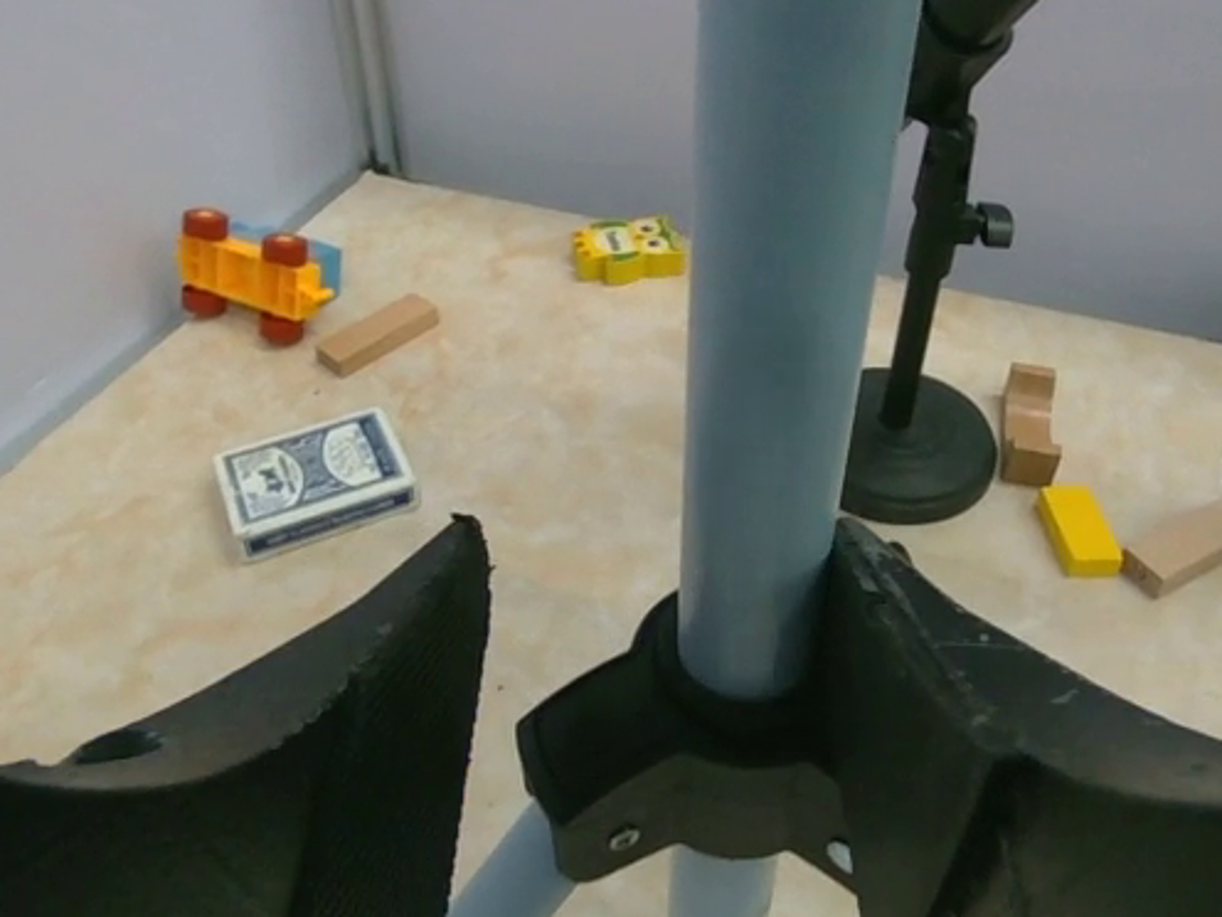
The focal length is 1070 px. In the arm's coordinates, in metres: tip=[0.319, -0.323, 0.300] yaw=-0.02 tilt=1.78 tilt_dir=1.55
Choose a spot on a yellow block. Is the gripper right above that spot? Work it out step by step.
Yellow block: at (1090, 553)
Spot straight below the gripper: (655, 583)
Gap right in the image: about 0.201 m
Gap up in the image: about 0.259 m
Image right, in the arm's axes = (cos(yaw), sin(yaw)) = (cos(-0.02), sin(-0.02)) = (1.000, -0.020)
Image up, in the arm's axes = (-sin(yaw), cos(yaw)) = (0.020, 1.000)
Move = gap right * image right + gap up * image up = 0.201 * (1.000, -0.020) + 0.259 * (0.020, 1.000) = (0.206, 0.255) m
Goal = tip + move = (0.319, -0.323) + (0.206, 0.255) = (0.525, -0.068) m
Distance to move = sqrt(0.206^2 + 0.255^2) = 0.328 m
Lined up (within 0.02 m)? 0.328 >= 0.02, so no
